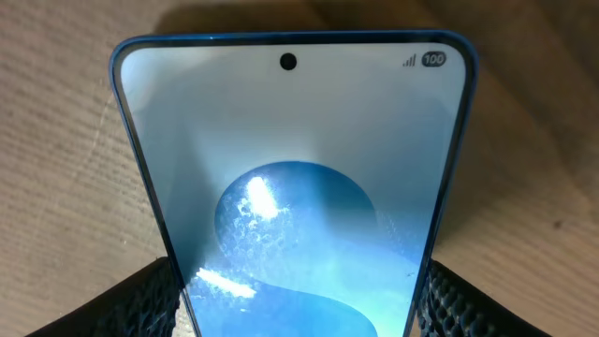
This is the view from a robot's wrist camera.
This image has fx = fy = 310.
[request] Which would the camera see as farther away: the spot at (187, 53) or the spot at (544, 160)?
[reply] The spot at (544, 160) sits farther back.
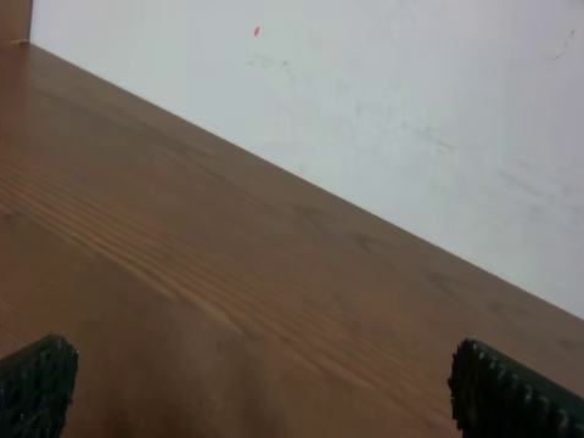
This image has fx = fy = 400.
[request] Which would the camera see as farther away: the spot at (132, 258) or the spot at (386, 101)?
[reply] The spot at (386, 101) sits farther back.
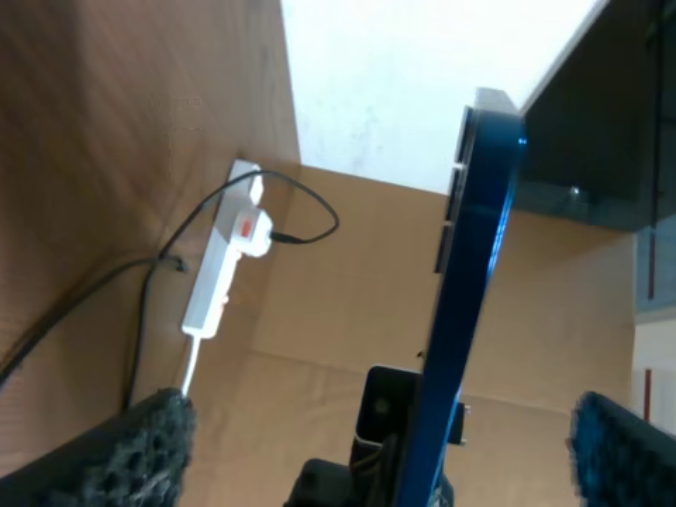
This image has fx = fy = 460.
[request] Which would the camera see as farther away: the spot at (226, 106) or the spot at (613, 364)?
[reply] The spot at (613, 364) sits farther back.
